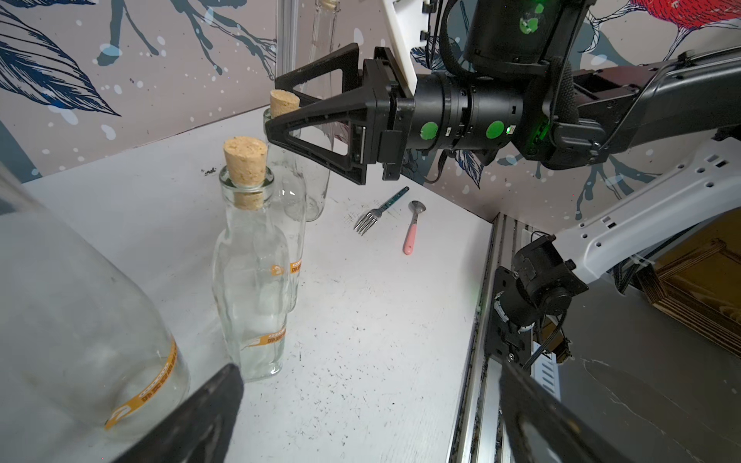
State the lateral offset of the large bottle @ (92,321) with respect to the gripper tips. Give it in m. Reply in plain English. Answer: Laterally, the large bottle @ (92,321) lies away from the gripper tips by 0.160 m left.
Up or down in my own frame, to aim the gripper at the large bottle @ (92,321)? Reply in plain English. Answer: For pointing at the large bottle @ (92,321), the required vertical shift in the gripper frame is down.
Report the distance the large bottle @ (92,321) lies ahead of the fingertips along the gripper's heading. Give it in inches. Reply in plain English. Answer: Depth-wise, along the approach, the large bottle @ (92,321) lies in front of the fingers by 1.9 in.
